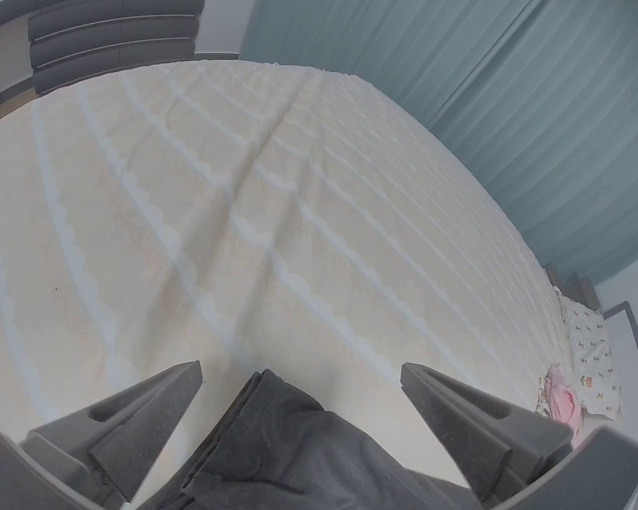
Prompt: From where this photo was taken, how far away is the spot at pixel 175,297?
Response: 13 centimeters

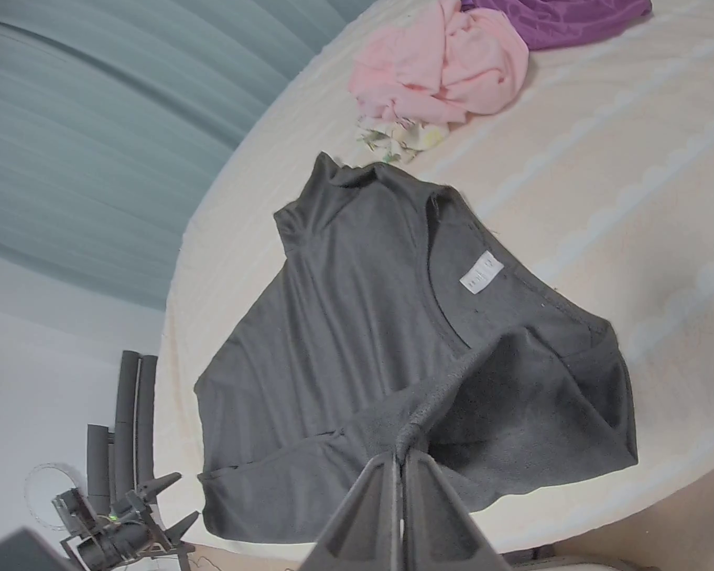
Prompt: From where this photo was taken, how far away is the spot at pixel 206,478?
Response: 38 centimeters

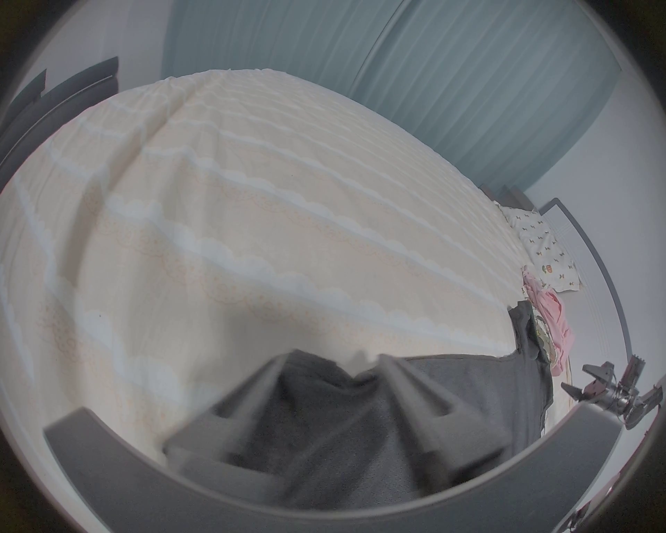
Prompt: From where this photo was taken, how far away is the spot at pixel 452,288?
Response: 19 centimeters

